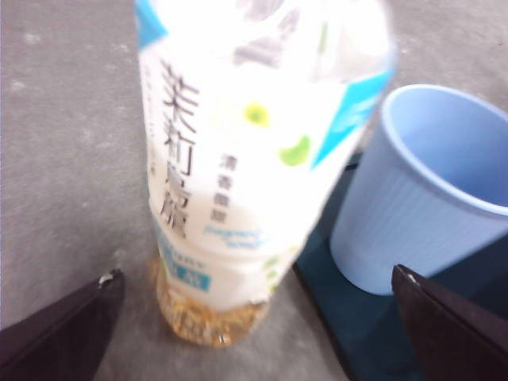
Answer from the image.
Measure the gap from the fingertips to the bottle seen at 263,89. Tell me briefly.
Approximately 7.3 centimeters.
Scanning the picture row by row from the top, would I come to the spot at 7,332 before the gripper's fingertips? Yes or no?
No.
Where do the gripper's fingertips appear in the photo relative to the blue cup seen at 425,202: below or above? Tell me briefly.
In the photo, the gripper's fingertips are below the blue cup seen at 425,202.
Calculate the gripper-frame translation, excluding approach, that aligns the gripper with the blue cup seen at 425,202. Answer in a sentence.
Slide 6.9 centimeters right and 1.2 centimeters up.
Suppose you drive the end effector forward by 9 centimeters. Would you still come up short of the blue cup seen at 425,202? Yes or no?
No.
